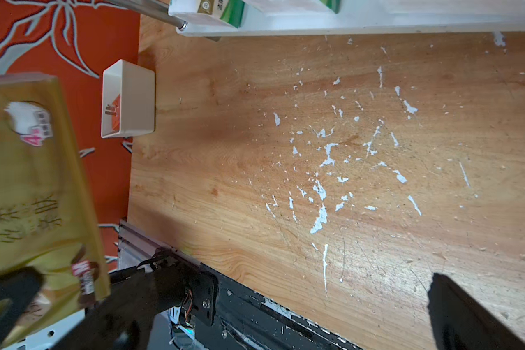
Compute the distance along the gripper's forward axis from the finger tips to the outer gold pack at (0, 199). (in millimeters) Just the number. 66
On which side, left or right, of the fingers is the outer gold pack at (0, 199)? left
